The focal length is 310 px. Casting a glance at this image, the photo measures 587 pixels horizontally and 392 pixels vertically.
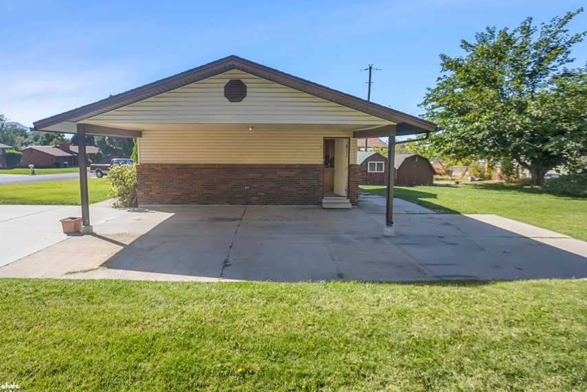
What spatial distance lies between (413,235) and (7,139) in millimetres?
85969

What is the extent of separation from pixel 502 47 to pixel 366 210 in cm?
1690

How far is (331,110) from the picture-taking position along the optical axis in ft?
22.7

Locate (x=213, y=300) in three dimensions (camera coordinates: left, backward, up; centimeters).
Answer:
(100, -385, -129)

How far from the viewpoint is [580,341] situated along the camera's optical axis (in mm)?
3226

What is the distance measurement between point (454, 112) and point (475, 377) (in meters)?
21.2

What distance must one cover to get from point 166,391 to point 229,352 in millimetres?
615

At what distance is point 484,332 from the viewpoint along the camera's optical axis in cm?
334

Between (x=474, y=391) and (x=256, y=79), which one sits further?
(x=256, y=79)

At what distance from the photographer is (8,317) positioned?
3306 mm

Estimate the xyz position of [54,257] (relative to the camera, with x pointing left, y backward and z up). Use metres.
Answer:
(4.30, -5.38, -1.11)

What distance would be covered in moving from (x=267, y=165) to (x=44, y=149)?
155ft

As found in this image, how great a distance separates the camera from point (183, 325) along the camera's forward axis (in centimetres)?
328

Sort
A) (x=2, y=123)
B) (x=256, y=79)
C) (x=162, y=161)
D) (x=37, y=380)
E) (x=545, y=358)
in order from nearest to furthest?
(x=37, y=380)
(x=545, y=358)
(x=256, y=79)
(x=162, y=161)
(x=2, y=123)

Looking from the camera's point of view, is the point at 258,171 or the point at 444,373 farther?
the point at 258,171

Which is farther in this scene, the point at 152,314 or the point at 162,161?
the point at 162,161

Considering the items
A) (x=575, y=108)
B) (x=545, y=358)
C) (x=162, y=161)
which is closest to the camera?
(x=545, y=358)

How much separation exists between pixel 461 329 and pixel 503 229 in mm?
6039

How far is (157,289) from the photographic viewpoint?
13.7ft

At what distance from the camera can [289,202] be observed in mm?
10826

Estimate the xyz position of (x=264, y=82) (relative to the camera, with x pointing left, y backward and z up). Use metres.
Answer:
(0.65, -6.72, 2.52)

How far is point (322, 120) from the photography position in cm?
694

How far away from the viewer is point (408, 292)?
14.0 ft
